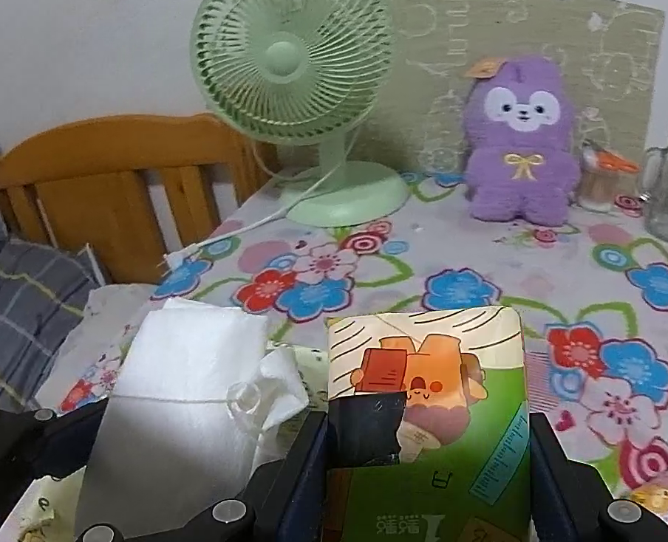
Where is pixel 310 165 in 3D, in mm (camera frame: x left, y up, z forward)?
(41, 171, 728)

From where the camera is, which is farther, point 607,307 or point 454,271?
point 454,271

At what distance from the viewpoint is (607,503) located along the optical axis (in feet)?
0.221

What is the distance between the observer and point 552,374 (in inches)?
12.51

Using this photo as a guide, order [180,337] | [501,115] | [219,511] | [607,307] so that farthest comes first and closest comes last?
1. [501,115]
2. [607,307]
3. [180,337]
4. [219,511]

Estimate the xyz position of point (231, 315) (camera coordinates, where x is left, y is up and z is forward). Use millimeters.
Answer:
(32, -13, 139)

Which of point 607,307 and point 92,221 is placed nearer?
point 607,307

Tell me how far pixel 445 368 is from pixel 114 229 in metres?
0.971

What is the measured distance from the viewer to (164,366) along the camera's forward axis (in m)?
0.134

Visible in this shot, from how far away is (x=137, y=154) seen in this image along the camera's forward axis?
2.575 feet

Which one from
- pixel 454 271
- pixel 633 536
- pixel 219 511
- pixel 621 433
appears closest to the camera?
pixel 633 536

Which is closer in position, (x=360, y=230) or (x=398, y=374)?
(x=398, y=374)

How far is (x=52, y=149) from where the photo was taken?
85.5 cm

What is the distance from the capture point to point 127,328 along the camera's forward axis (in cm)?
44.2

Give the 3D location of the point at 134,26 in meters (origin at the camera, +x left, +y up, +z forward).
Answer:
(0.380, 0.437, 0.682)

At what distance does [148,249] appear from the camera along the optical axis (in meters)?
0.924

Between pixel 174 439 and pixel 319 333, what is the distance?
27.7 centimetres

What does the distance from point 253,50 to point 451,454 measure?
0.426 meters

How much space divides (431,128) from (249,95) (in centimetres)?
29.8

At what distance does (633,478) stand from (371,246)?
35.7 centimetres

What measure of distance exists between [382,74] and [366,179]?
0.624 feet

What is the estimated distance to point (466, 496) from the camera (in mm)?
93

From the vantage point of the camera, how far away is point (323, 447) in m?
0.105
